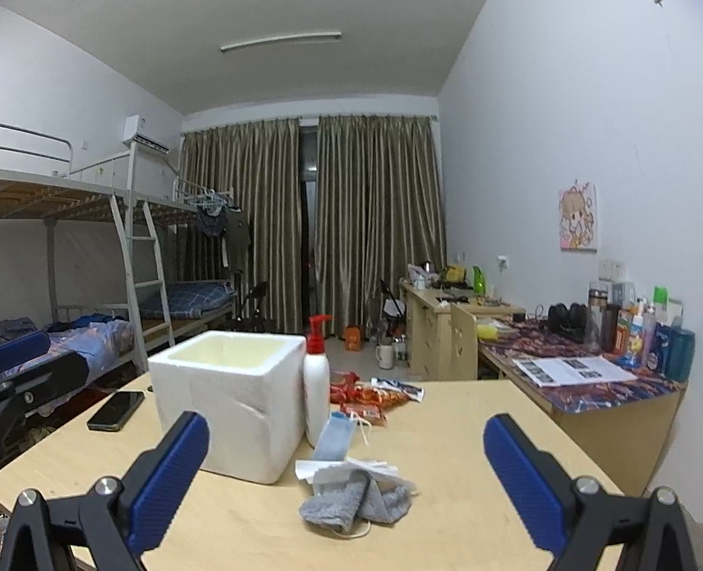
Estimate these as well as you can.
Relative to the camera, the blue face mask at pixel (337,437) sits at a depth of 40.4 cm.
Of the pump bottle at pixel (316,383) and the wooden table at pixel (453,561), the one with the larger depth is the pump bottle.
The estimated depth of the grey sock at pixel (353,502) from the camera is 29.4 cm.
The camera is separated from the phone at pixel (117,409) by 49.6 cm.
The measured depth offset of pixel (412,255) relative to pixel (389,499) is 355.9 cm.
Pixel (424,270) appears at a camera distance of 334.5 cm.
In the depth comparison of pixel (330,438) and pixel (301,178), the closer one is pixel (330,438).
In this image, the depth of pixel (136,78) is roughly 256.7 cm.
